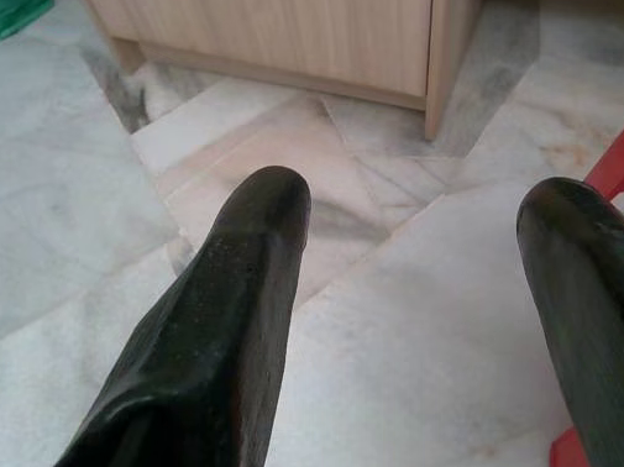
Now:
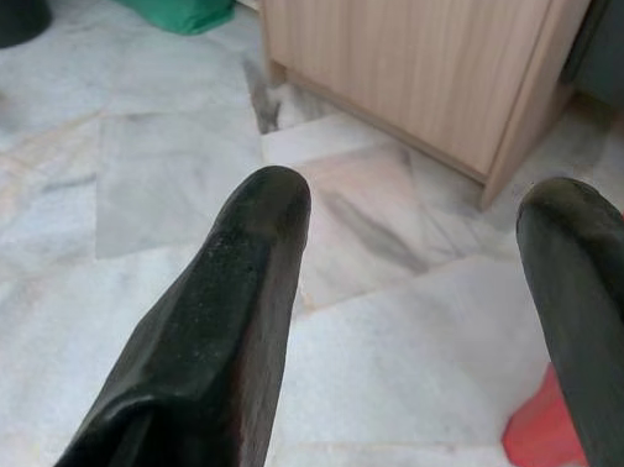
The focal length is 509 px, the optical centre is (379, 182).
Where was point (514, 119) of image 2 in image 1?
[438, 9]
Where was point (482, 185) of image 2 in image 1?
[421, 112]
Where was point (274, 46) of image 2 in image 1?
[109, 19]
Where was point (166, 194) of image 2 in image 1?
[19, 249]
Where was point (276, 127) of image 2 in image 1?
[147, 120]
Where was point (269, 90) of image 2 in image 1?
[126, 78]
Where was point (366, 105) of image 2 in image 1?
[248, 56]
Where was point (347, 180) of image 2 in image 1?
[256, 157]
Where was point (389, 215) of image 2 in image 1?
[321, 183]
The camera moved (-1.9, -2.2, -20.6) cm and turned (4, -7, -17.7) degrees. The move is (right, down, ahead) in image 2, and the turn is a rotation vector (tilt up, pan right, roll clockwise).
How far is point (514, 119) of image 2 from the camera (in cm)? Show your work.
Match in image 1: (438, 9)
Lens distortion: small
With the camera's turn undone = (438, 9) rotated by (-4, 7, 17.7) degrees = (545, 79)
Parallax in y = 79 - 119 = -40 px
Pixels from centre = 79 - 182 = -103 px
Depth = (focal length * move down - pixels from centre * move ahead) / parallax = (509 * (-2.2) - (-103) * (-20.6)) / (-40) = (-1119.8 - 2121.8) / (-40) = -3241.6 / (-40) = 81.0 cm
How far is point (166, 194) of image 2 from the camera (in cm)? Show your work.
Match in image 1: (19, 249)
Lens distortion: small
With the camera's turn undone = (19, 249) rotated by (-4, 7, 17.7) degrees = (95, 182)
Parallax in x = 95 - 166 = -71 px
Pixels from centre = 95 - 379 = -284 px
Depth = (focal length * move right - pixels from centre * move ahead) / parallax = (509 * (-1.9) - (-284) * (-20.6)) / (-71) = (-967.1 - 5850.4) / (-71) = -6817.5 / (-71) = 96.0 cm
